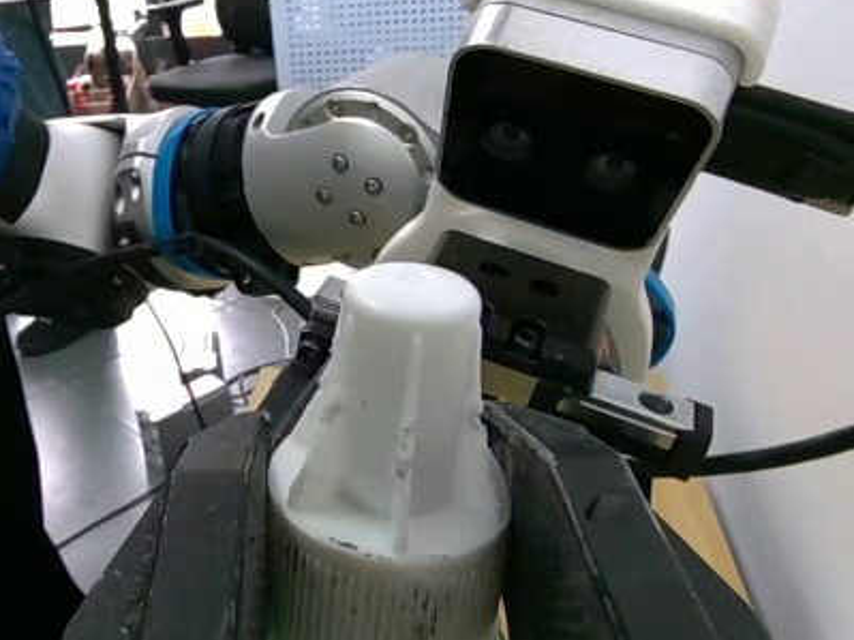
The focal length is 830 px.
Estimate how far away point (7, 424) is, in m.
0.84
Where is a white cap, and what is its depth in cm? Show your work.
Location: (386, 478)
Edge pixels: (268, 482), (504, 482)
Size in pixels = 504 - 268 = 236 px
Physical size ≈ 2.4 cm
Distance from the camera = focal length · physical size / size in pixels = 830 · 2.4 / 236 = 8.4 cm
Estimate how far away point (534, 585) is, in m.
0.08
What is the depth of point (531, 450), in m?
0.08
